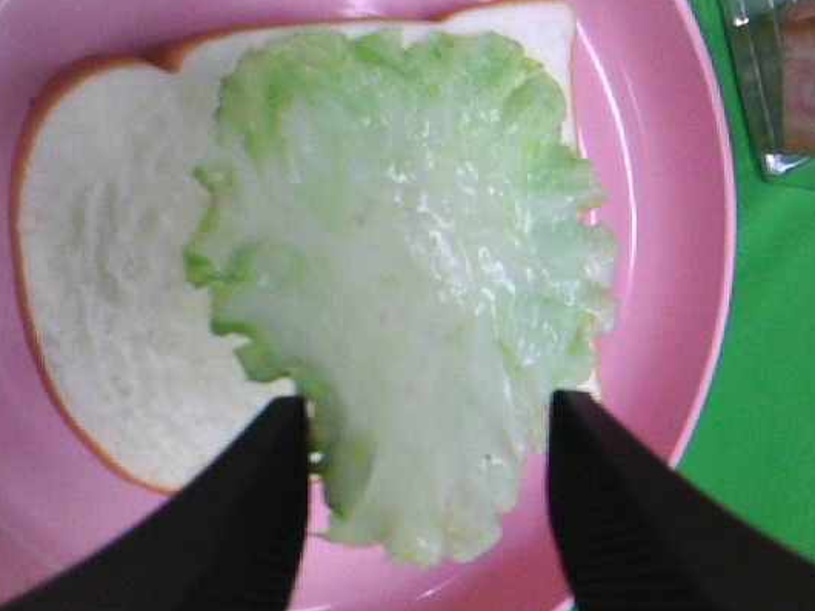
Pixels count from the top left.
Q: Could you tell me how far to the left or right the bread slice is from the fingers? Tell me briefly.
A: About 0.060 m to the left.
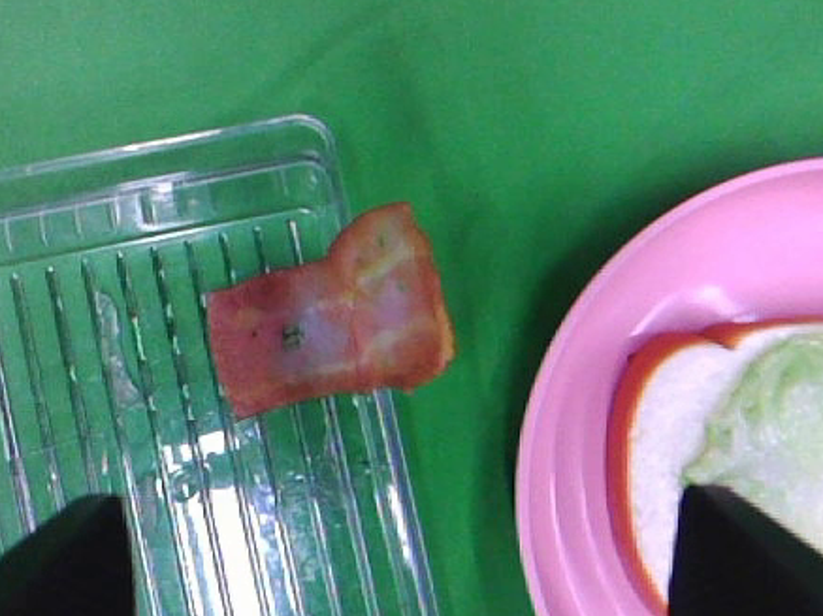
Q: Could you tell me how far to the left or right the plate at <820, 238> is from the fingers? Tell me briefly.
A: About 0.139 m to the right.
